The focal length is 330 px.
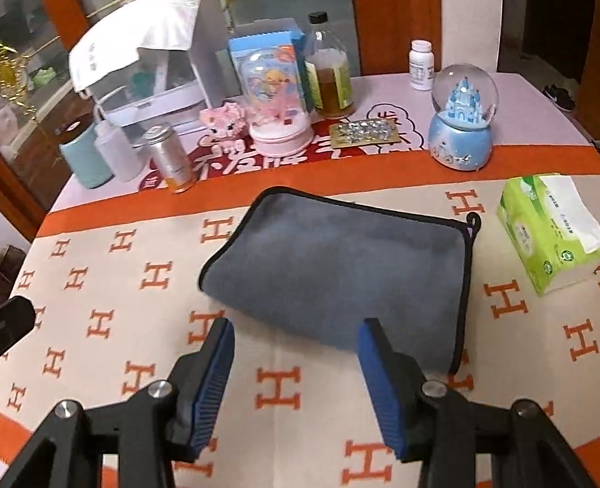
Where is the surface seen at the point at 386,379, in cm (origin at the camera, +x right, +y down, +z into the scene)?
(2.4, 3.7, 8.4)

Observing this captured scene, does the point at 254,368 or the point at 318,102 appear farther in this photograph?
the point at 318,102

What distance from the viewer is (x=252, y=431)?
285 mm

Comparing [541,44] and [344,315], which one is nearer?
[344,315]

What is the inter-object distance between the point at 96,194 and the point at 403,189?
58.9cm

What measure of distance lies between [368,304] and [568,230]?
246 mm

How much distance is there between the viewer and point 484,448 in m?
0.063

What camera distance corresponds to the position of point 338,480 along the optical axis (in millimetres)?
243

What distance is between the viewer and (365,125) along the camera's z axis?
530 mm

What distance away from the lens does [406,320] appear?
1.025 feet

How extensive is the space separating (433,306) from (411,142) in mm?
298

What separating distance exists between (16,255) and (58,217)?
3.673 ft

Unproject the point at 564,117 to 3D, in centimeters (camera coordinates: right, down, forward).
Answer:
(55.6, -26.0, 48.2)

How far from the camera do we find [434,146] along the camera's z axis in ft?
1.418

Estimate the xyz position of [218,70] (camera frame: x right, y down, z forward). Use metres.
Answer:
(-0.175, -0.375, 0.625)

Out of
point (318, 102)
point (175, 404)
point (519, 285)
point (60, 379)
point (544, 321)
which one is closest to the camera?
point (175, 404)

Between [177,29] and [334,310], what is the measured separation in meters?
0.503

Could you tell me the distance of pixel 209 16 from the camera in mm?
509

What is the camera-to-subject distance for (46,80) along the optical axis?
27.36 inches

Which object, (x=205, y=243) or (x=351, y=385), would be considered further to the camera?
(x=205, y=243)

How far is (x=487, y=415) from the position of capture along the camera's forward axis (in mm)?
67

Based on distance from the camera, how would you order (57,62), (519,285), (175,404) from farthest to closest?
(57,62) > (519,285) > (175,404)

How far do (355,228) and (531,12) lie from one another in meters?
3.310
